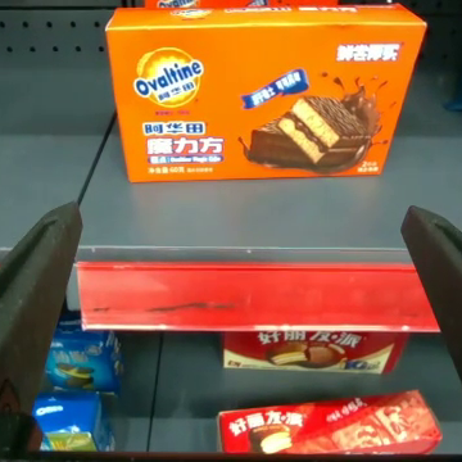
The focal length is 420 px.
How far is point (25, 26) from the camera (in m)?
0.454
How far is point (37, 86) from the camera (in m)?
0.434
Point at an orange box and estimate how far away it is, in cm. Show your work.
Position in the image: (261, 90)
Edge pixels: (115, 95), (405, 90)
Size in the image = sqrt((405 - 115)**2 + (95 - 90)**2) = 290 px
Physical size ~ 21.1 cm
Depth = focal length * physical size / size in the image = 420 * 21.1 / 290 = 30.6 cm
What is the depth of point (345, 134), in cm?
32.6
